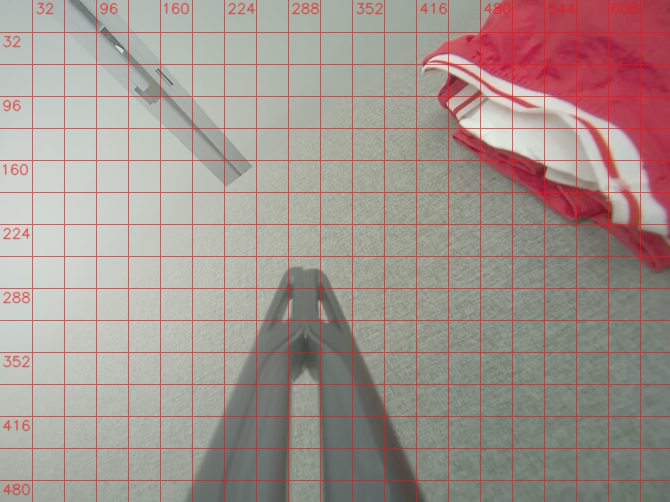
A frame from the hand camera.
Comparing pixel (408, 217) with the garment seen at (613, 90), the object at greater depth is pixel (408, 217).
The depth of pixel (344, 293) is 20.4 centimetres.
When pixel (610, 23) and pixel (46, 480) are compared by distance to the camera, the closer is pixel (610, 23).
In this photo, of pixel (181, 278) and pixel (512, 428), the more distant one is pixel (181, 278).
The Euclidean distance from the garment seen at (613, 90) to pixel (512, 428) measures 14.6 centimetres.
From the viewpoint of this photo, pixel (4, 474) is 30.5 centimetres away.
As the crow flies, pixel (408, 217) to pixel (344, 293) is 6.0 centimetres.
